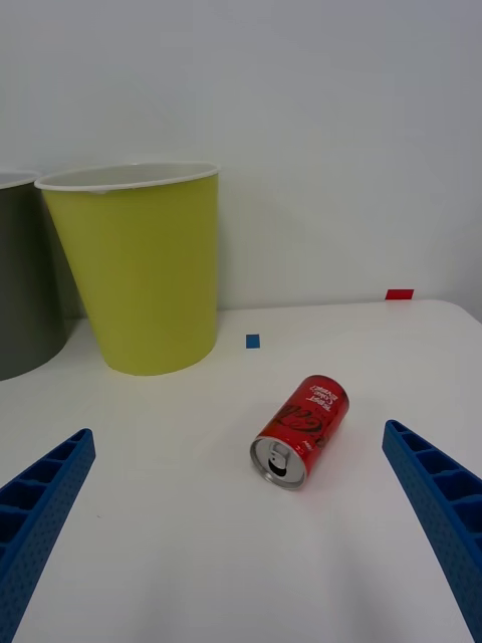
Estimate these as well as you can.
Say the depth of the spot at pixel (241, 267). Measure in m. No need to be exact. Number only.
0.62
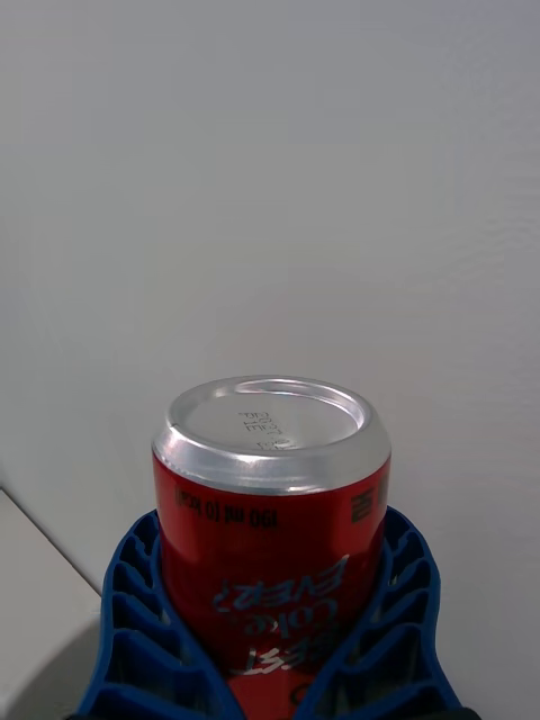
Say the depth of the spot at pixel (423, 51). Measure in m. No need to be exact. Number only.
0.15
